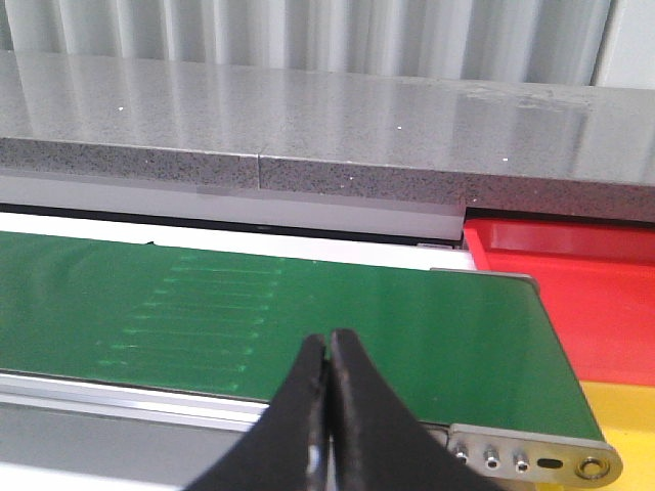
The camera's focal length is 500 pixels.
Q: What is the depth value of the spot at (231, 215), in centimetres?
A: The depth is 57.6 centimetres.
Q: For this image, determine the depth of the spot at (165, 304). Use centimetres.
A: 32.0 centimetres.
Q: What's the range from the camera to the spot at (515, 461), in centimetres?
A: I'd estimate 23.3 centimetres.
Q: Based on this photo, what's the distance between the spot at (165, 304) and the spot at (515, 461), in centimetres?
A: ~21.8 centimetres
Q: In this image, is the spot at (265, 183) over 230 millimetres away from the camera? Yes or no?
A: yes
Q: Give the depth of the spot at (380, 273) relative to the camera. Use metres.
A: 0.362 metres.
